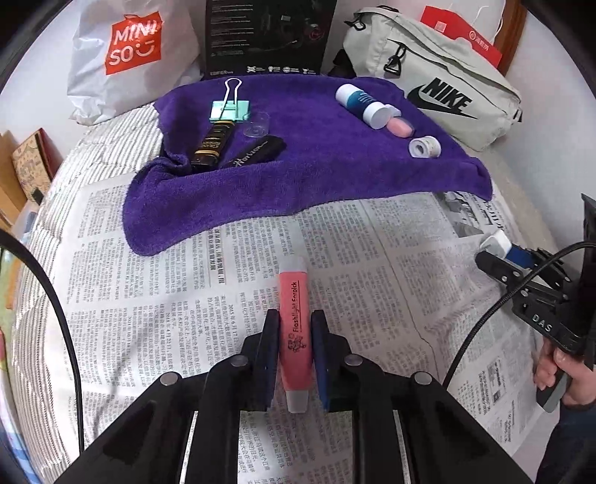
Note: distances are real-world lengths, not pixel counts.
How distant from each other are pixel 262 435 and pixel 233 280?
0.091 m

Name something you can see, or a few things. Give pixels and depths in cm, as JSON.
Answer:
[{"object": "green binder clip", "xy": [229, 108], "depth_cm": 20.5}, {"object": "tape roll", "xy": [424, 146], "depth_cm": 20.5}, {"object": "newspaper", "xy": [168, 297], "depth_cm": 12.4}, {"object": "pink highlighter", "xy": [294, 316], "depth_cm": 11.3}, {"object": "dark tube", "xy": [213, 143], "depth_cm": 17.7}, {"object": "blue-and-white bottle", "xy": [360, 102], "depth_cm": 22.8}]

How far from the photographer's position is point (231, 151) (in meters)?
0.188

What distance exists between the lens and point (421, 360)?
119mm

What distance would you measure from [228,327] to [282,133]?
0.191 m

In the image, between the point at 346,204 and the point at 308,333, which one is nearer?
the point at 308,333

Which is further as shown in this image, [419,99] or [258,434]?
[419,99]

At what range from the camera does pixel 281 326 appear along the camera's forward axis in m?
0.111

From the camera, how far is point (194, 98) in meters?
0.208

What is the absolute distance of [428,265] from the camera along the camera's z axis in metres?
0.160

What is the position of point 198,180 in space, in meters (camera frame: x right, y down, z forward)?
(-0.059, -0.048, 0.126)

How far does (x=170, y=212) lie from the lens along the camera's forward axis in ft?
0.419

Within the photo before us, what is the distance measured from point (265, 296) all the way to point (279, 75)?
286mm

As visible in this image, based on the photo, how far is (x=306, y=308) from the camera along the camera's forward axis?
116mm

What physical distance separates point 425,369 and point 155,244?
0.194 m

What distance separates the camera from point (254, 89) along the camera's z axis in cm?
23.5

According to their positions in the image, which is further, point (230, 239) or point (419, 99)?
point (419, 99)

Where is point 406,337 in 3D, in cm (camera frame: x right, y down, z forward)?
(7.1, 5.0, 12.7)
